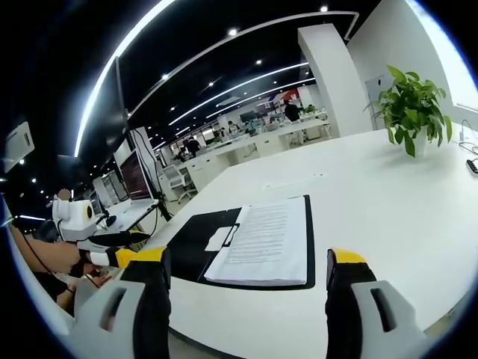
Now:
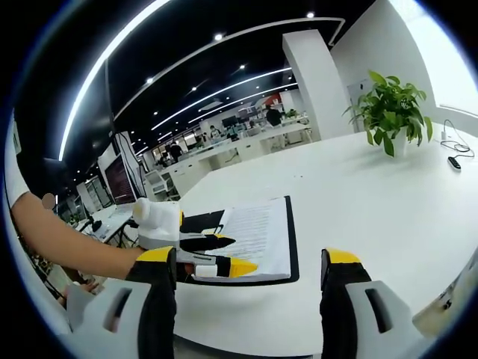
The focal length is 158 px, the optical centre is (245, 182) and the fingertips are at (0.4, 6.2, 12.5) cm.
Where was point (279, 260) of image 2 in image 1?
[296, 265]
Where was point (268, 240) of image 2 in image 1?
[285, 242]
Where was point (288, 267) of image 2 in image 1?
[305, 272]
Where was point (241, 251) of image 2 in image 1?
[257, 253]
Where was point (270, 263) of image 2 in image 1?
[287, 267]
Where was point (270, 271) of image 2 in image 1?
[286, 276]
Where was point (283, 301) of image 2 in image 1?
[297, 308]
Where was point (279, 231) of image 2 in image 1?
[297, 233]
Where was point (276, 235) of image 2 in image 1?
[294, 238]
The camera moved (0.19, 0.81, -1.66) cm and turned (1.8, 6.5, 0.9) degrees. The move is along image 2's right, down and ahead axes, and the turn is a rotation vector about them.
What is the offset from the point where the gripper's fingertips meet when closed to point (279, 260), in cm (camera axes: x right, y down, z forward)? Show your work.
Same point in image 1: (296, 265)
Lens distortion: too large to triangulate
Depth ≈ 27.3 cm
Right of the camera ≈ 6.6 cm
Down from the camera ≈ 15.0 cm
From the fingertips = (right, down, depth) − fingertips = (6.6, 15.0, 27.3) − (0.4, 6.2, 12.5) = (6.2, 8.8, 14.8) cm
Is that point where the fingertips would close? no
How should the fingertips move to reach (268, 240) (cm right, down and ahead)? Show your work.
Same point in image 1: (285, 242)
Lens distortion: small
Without the rotation = (285, 242) rotated by (-1.8, -6.5, -0.9) degrees = (268, 246)
Shift in y = 246 − 240 = 6 px, too small to triangulate
Depth ≈ 34.2 cm
Right of the camera ≈ 5.3 cm
Down from the camera ≈ 13.2 cm
From the fingertips = (right, down, depth) − fingertips = (5.3, 13.2, 34.2) − (0.4, 6.2, 12.5) = (4.9, 7.0, 21.7) cm
Is that point where the fingertips would close? no
